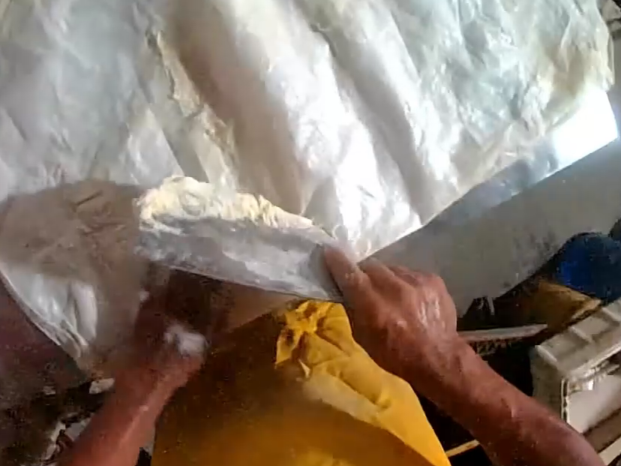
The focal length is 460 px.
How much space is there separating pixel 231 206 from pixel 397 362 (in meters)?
0.20

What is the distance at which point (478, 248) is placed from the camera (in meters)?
1.38

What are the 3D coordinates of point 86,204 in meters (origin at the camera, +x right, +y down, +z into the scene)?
(-0.239, -0.027, 0.450)

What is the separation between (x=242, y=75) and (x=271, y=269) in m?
0.19

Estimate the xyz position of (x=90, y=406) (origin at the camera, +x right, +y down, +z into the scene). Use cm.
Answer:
(-26.7, 22.0, 49.4)

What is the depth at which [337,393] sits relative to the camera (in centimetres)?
51.1

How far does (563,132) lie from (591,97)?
6.8 cm

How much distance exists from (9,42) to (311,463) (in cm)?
52.1

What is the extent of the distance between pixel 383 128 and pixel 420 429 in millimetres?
354

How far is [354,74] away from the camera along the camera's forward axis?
17.80 inches

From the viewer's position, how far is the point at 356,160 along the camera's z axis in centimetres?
46.7

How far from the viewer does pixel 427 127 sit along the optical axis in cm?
47.6

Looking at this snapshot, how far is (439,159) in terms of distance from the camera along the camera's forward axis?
0.48 metres

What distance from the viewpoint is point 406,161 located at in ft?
1.57

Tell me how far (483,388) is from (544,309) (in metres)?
1.00

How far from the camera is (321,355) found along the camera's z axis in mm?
602

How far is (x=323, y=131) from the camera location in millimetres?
450

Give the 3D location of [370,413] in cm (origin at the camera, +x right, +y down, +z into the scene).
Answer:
(6.9, 20.5, 49.3)
